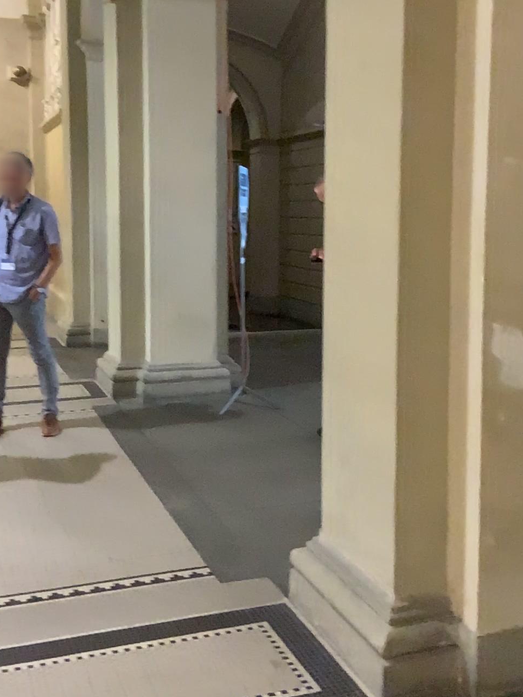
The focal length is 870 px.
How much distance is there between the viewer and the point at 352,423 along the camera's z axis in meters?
2.95

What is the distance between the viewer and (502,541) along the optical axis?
8.89 ft

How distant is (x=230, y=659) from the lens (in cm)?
294

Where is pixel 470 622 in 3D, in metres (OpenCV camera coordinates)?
(0.63, 0.83, 2.72)

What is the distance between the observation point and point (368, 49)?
2689mm

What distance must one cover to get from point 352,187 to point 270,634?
1.58 metres

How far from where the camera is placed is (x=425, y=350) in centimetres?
271

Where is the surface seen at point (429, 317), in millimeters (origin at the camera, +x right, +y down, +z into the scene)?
(519, -96, 2683)

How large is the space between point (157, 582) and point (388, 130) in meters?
2.00

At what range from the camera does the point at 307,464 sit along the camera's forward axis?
16.4 feet

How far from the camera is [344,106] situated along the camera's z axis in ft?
9.11

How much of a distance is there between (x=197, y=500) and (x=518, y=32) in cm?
281

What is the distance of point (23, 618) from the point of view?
10.5 feet

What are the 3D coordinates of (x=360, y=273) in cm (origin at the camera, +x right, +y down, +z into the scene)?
(33, -25, 287)

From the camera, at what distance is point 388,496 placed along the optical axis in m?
2.81
